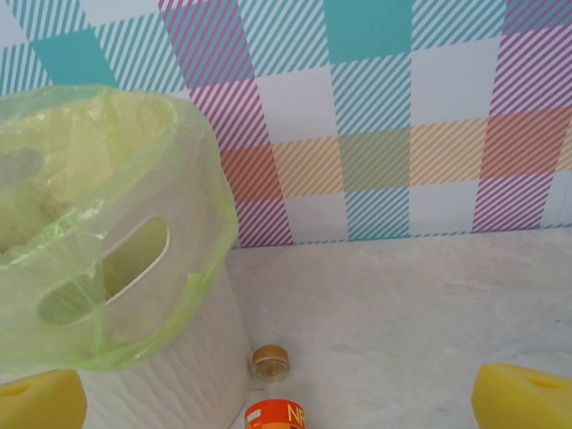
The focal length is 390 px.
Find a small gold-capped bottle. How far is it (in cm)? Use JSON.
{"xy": [270, 360], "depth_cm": 41.8}
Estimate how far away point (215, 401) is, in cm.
36.9
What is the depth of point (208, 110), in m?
0.494
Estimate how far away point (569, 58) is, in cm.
40.3
